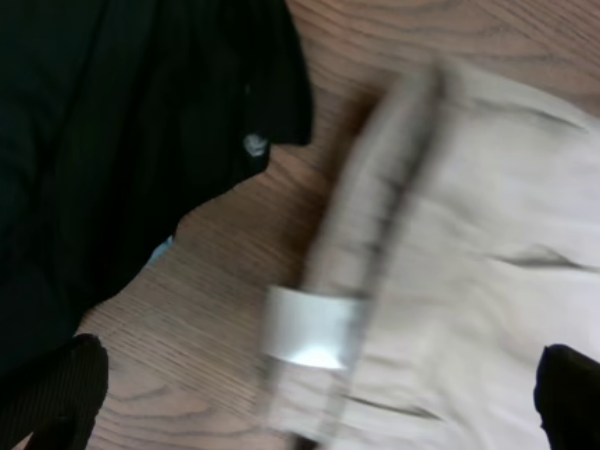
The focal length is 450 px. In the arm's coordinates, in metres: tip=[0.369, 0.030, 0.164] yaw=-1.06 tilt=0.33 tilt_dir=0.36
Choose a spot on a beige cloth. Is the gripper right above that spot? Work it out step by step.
Beige cloth: at (531, 232)
Going straight down, the gripper lands at: (307, 220)
Gap right in the picture ≈ 0.135 m
Gap up in the picture ≈ -0.007 m
Picture right, in the arm's axes = (cos(yaw), sin(yaw)) = (cos(-1.06), sin(-1.06)) = (0.489, -0.872)
Picture up, in the arm's axes = (-sin(yaw), cos(yaw)) = (0.872, 0.489)
Move = gap right * picture right + gap up * picture up = 0.135 * (0.489, -0.872) + (-0.007) * (0.872, 0.489) = (0.060, -0.121) m
Goal = tip + move = (0.369, 0.030) + (0.060, -0.121) = (0.429, -0.091) m
Length of the move = sqrt(0.060^2 + (-0.121)^2) = 0.135 m
Lined up (within 0.02 m)? 0.135 >= 0.02, so no
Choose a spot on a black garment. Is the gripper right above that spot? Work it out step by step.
Black garment: at (95, 88)
Going straight down, the gripper lands at: (307, 220)
Gap right in the picture ≈ -0.108 m
Gap up in the picture ≈ 0.071 m
Picture right, in the arm's axes = (cos(yaw), sin(yaw)) = (cos(-1.06), sin(-1.06)) = (0.489, -0.872)
Picture up, in the arm's axes = (-sin(yaw), cos(yaw)) = (0.872, 0.489)
Move = gap right * picture right + gap up * picture up = -0.108 * (0.489, -0.872) + 0.071 * (0.872, 0.489) = (0.009, 0.129) m
Goal = tip + move = (0.369, 0.030) + (0.009, 0.129) = (0.378, 0.159) m
Length of the move = sqrt(0.009^2 + 0.129^2) = 0.129 m
Lined up (within 0.02 m)? 0.129 >= 0.02, so no
